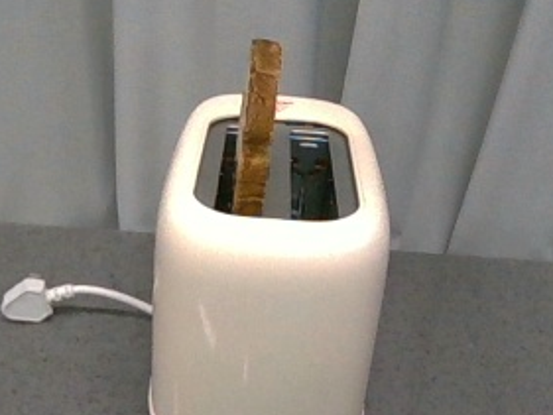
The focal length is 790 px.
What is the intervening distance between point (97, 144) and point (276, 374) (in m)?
0.35

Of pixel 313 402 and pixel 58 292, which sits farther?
pixel 58 292

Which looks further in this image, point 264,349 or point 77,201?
point 77,201

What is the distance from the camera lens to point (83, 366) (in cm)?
54.6

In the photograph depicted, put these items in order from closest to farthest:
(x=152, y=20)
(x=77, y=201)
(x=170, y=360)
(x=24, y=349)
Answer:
(x=170, y=360) < (x=24, y=349) < (x=152, y=20) < (x=77, y=201)

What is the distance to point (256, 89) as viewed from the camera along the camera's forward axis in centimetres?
41.2

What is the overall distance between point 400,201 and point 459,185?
2.10 inches

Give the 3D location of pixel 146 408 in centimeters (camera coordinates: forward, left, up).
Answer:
(51.1, 8.7, -13.4)

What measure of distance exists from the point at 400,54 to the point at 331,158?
190mm

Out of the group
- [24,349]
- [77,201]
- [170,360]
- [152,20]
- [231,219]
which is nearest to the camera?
[231,219]

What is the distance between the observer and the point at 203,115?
532mm

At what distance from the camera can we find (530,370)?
0.59 metres

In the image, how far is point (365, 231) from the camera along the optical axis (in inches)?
16.53

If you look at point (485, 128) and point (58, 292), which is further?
point (485, 128)

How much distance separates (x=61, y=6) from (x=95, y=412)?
0.34m

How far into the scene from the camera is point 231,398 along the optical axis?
43.8cm

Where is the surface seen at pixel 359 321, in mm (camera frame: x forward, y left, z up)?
(432, -45, -63)

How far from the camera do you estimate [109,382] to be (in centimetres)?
53.3

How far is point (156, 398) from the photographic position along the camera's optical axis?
464 millimetres

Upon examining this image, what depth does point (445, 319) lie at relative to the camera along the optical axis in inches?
25.23

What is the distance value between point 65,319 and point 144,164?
0.570 feet

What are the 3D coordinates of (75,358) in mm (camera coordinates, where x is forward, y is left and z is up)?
(552, 145, -109)

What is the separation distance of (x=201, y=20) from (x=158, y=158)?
12.6cm
